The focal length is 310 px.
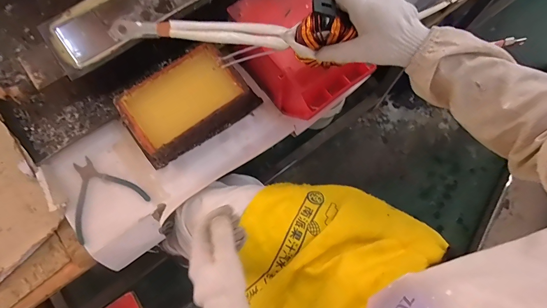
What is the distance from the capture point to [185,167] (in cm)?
55.8

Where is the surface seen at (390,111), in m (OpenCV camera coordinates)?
(0.580, -0.210, 1.509)

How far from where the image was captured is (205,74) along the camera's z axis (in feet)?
1.862

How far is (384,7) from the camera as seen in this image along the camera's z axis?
1.154 ft

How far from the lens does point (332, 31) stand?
1.269 feet

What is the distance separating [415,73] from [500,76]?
0.088 metres

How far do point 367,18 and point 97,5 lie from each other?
50.1 cm

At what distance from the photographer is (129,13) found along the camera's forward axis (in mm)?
568

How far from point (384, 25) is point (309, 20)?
0.320ft

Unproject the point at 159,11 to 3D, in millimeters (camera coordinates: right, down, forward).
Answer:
(-212, -265, 569)

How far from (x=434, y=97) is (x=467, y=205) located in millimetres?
1207

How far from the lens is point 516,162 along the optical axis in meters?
0.371

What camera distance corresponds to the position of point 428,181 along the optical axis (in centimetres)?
141.5

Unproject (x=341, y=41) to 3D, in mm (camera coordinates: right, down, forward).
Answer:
(88, -146, 399)

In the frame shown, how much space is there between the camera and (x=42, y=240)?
539 mm

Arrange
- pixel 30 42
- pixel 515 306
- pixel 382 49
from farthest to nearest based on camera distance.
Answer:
pixel 30 42 → pixel 382 49 → pixel 515 306

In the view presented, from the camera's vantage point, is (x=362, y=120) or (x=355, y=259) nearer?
(x=355, y=259)

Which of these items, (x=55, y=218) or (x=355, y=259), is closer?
(x=355, y=259)

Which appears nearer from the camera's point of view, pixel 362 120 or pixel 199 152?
pixel 199 152

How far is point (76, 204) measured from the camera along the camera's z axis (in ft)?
1.748

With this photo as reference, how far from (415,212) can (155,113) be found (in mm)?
1209

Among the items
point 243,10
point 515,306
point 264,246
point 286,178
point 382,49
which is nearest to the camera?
point 515,306

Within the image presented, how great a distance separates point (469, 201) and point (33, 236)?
1555 mm
